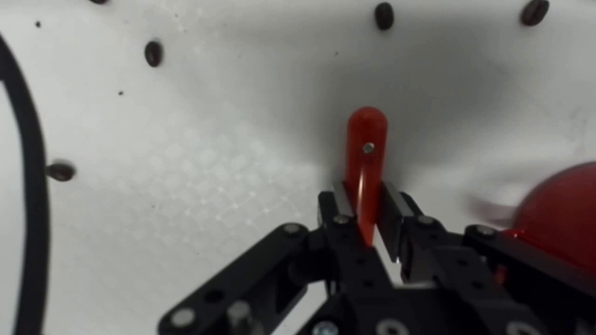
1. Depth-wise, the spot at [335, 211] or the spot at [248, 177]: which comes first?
the spot at [335, 211]
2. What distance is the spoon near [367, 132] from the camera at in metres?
0.151 m
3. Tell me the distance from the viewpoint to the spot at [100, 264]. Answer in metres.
0.187 m
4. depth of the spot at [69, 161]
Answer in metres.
0.167 m
